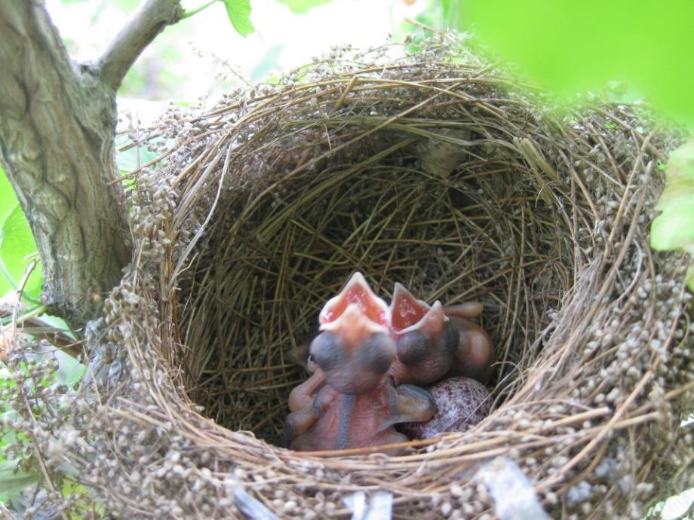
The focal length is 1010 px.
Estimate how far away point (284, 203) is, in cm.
25.5
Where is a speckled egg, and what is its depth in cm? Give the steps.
Location: (452, 408)
Endpoints: (407, 435), (486, 388)
Size in pixels = √((486 - 407)² + (435 - 388)²) = 92 px
Actual size ≈ 2.1 cm
Distance = focal length · actual size / size in pixels = 1010 · 2.1 / 92 = 23.1 cm
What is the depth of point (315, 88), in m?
0.237
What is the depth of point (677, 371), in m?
0.181
